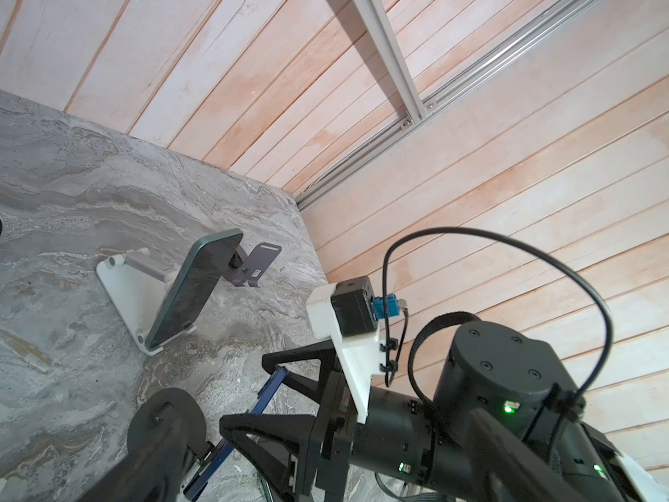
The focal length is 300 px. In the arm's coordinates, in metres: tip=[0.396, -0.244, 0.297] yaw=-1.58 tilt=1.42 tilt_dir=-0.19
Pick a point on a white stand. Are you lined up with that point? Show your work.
White stand: at (137, 280)
Spot straight below the gripper: below the picture
Offset right in the picture ≈ -0.022 m
Offset up in the picture ≈ 0.225 m
Picture right, in the arm's axes = (cos(yaw), sin(yaw)) = (cos(-1.58), sin(-1.58)) = (-0.009, -1.000)
Picture up, in the arm's axes = (-sin(yaw), cos(yaw)) = (1.000, -0.009)
Move = offset right · picture right + offset up · picture up = -0.022 · (-0.009, -1.000) + 0.225 · (1.000, -0.009) = (0.225, 0.020) m
Target = tip + move = (0.396, -0.244) + (0.225, 0.020) = (0.621, -0.224) m
Distance to move = √(0.225² + 0.020²) = 0.226 m
Lined up (within 0.02 m)? 0.226 ≥ 0.02, so no
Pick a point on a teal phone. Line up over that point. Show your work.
Teal phone: at (209, 256)
Spot straight below the gripper: below the picture
Offset right in the picture ≈ 0.000 m
Offset up in the picture ≈ 0.191 m
Picture right, in the arm's axes = (cos(yaw), sin(yaw)) = (cos(-1.58), sin(-1.58)) = (-0.009, -1.000)
Picture up, in the arm's axes = (-sin(yaw), cos(yaw)) = (1.000, -0.009)
Move = offset right · picture right + offset up · picture up = 0.000 · (-0.009, -1.000) + 0.191 · (1.000, -0.009) = (0.191, -0.002) m
Target = tip + move = (0.396, -0.244) + (0.191, -0.002) = (0.587, -0.246) m
Distance to move = √(0.191² + (-0.002)²) = 0.191 m
Lined up to begin with (within 0.02 m)? 0.191 ≥ 0.02, so no
